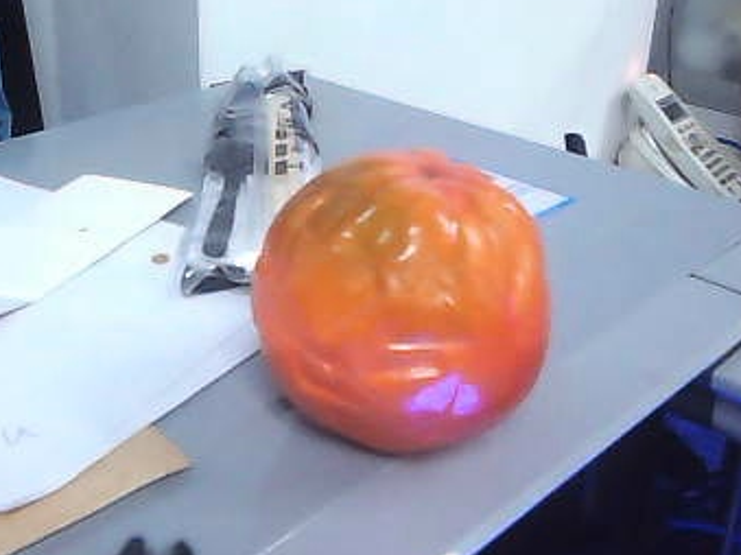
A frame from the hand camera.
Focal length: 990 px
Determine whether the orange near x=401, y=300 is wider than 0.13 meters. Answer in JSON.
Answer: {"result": false}
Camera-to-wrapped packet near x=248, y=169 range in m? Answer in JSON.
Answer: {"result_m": 0.425}
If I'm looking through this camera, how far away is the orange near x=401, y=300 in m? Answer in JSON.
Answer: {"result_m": 0.231}
